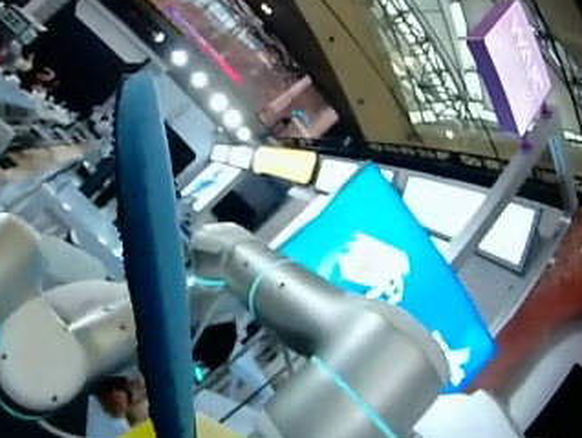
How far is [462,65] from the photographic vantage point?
4996 mm

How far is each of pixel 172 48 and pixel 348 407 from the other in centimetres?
704.0

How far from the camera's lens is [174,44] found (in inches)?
244.94

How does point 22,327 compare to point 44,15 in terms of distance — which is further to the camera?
point 44,15

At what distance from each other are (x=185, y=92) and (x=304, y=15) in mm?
2503

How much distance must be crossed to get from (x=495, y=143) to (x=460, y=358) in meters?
3.88

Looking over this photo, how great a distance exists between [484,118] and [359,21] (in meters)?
2.26

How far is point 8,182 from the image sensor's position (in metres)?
2.00

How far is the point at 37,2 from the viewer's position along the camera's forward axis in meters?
4.83

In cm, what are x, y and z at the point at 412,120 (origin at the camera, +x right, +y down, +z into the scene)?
(202.4, -159.2, 594.1)

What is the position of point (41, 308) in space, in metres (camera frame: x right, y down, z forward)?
(-0.240, 0.085, 0.312)

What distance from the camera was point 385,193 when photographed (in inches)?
55.99

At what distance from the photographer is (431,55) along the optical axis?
16.549 feet

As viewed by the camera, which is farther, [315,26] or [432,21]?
[315,26]

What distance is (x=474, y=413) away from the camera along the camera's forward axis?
1.540ft

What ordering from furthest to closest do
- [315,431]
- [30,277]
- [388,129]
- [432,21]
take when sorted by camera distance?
1. [388,129]
2. [432,21]
3. [30,277]
4. [315,431]

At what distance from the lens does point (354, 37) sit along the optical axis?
17.646 feet

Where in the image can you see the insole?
[150,295]
